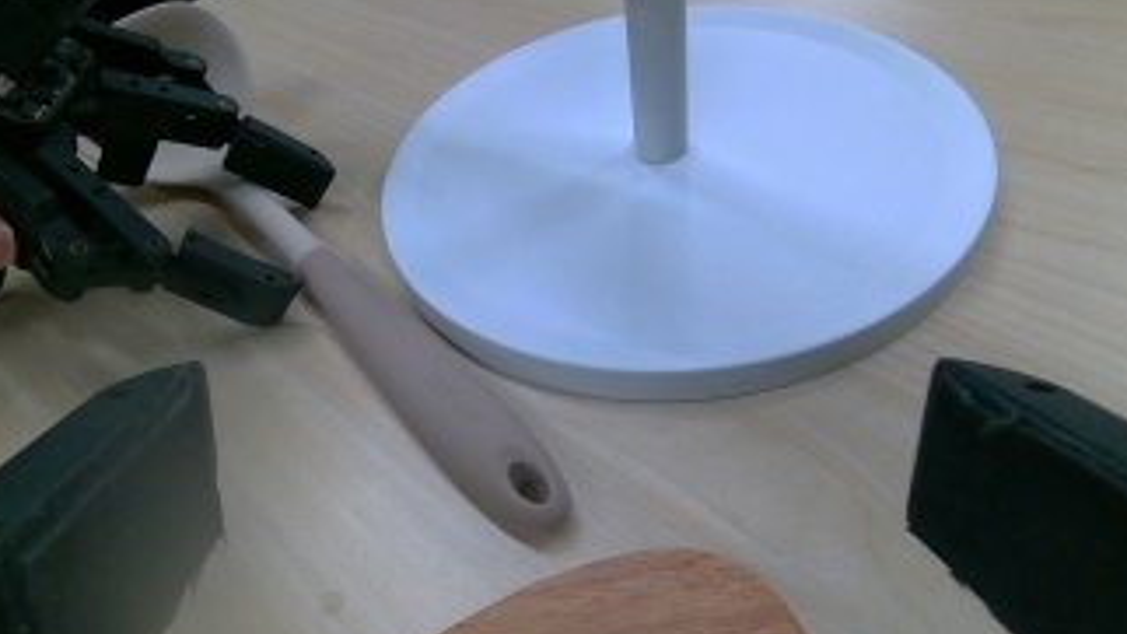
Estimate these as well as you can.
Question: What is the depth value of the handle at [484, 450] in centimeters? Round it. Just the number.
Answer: 20

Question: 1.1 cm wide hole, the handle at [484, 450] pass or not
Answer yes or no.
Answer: No.

